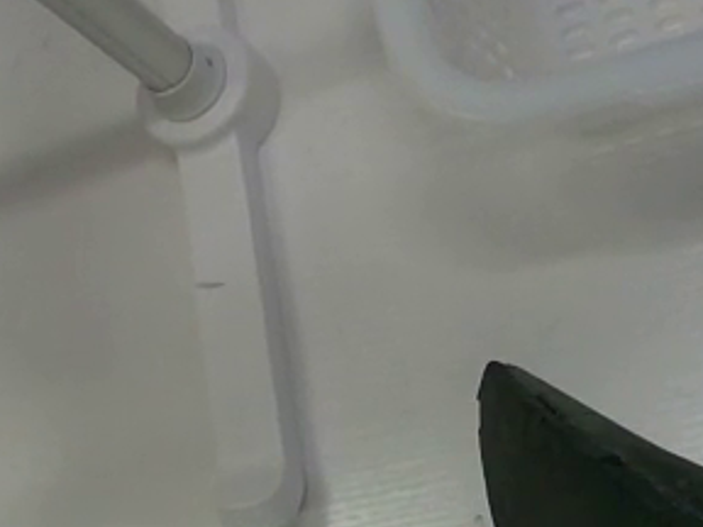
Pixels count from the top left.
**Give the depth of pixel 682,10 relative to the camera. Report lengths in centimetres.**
Approx. 37.2 centimetres.

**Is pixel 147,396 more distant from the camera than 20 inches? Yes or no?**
No.

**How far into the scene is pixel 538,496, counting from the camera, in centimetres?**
Approx. 12.4 centimetres.

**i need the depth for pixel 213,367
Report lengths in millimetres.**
Approx. 374 millimetres.

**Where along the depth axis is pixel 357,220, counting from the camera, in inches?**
Approx. 15.4 inches.

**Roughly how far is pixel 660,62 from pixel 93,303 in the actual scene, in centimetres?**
Approx. 26.0 centimetres.

